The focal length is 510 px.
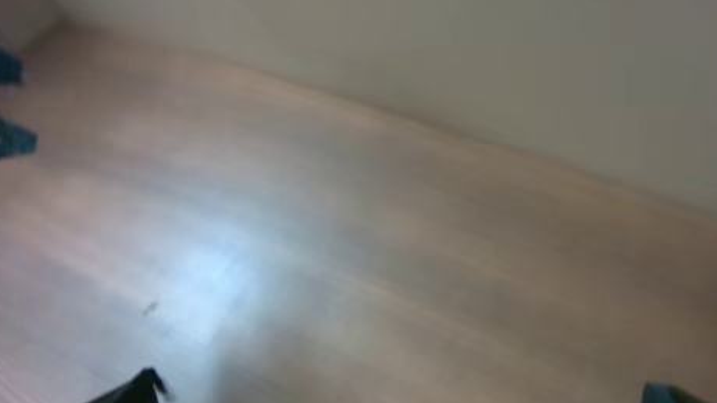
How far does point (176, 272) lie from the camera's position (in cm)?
61.9

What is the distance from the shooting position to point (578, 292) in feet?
1.698

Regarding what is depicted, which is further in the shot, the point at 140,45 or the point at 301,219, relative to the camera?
the point at 140,45

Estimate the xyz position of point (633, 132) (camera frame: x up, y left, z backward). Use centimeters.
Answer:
(7.5, -29.8, -52.1)

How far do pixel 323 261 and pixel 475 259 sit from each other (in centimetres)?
17.6

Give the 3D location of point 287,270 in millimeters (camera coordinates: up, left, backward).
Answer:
(-81, 81, -594)

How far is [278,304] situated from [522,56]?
38.0cm

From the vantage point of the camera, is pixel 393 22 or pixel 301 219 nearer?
pixel 393 22

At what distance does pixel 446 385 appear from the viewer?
48.7cm

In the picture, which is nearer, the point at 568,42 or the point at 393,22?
the point at 568,42

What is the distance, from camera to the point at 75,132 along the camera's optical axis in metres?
0.799

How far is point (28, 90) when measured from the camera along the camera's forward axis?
87.6 centimetres

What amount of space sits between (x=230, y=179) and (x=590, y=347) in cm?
48.8

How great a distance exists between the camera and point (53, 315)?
2.009ft

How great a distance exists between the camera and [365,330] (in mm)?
535

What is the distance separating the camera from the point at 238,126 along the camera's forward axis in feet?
2.464

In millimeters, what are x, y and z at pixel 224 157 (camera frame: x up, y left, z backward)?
(60, 183, -718)

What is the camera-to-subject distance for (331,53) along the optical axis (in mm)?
690

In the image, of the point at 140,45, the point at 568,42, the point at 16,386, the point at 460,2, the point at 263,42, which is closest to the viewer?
the point at 568,42

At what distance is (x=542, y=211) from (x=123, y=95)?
2.165 feet

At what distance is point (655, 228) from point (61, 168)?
794mm

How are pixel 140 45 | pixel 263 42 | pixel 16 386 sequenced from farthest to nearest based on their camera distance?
pixel 140 45
pixel 263 42
pixel 16 386

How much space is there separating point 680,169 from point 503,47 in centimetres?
23.7
